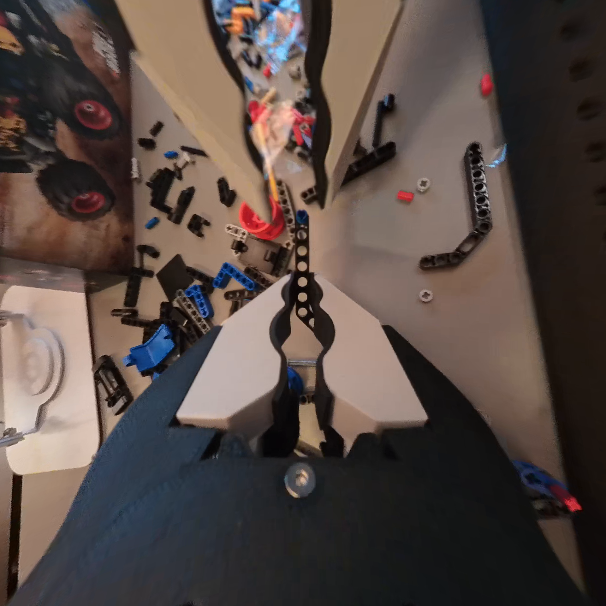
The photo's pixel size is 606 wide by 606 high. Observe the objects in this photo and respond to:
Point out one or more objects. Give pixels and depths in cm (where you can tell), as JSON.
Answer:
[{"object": "black holed beam", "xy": [302, 259], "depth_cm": 12.7}, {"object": "small red pin", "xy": [405, 195], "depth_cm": 16.4}, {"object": "grey table", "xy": [377, 229], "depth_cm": 17.5}, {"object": "blue angled beam", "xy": [233, 275], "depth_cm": 20.3}, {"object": "blue pin", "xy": [301, 217], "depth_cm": 12.4}, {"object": "red wheel hub", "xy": [259, 223]}]

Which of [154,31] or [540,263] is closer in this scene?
[154,31]

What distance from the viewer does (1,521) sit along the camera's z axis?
0.30 m

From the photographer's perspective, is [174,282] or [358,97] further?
[174,282]

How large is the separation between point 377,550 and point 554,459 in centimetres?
15.7

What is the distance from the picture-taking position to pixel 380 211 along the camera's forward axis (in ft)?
0.57

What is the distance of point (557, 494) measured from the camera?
0.339 feet

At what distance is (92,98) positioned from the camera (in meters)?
0.24

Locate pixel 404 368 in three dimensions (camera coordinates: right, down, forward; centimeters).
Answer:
(3.1, 2.0, 7.7)

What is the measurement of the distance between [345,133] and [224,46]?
41mm

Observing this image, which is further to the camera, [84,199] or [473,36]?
[84,199]

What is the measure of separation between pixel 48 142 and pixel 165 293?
0.470 feet

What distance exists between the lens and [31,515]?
0.28m

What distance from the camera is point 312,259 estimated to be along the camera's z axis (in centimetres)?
19.0

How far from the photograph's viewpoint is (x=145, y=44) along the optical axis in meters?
0.06

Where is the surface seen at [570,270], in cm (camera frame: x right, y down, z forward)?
(13.0, -1.6, 12.4)

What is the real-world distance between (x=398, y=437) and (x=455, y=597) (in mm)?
26

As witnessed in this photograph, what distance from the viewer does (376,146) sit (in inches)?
6.96
